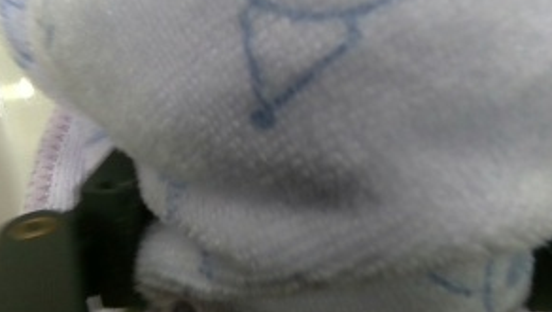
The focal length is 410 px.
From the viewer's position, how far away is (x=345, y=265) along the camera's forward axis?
65 mm

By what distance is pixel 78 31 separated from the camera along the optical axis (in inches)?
2.54

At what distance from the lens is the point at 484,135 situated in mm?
63

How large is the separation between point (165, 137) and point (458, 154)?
1.79 inches

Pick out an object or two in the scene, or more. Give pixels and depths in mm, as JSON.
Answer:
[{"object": "cloth", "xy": [326, 99], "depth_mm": 59}]

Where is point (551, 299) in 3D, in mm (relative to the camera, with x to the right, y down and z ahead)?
(54, 28, 81)

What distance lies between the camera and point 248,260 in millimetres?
67

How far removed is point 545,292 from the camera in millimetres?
81

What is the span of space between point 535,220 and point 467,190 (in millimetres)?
14

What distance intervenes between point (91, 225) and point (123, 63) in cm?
3.1

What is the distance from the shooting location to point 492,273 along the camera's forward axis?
0.07m

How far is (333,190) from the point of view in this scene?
6.4 centimetres

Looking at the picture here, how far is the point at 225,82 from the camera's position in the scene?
6.0 cm

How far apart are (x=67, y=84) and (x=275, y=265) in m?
0.05

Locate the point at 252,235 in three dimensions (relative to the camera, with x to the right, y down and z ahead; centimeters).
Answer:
(-0.4, 1.3, 6.7)
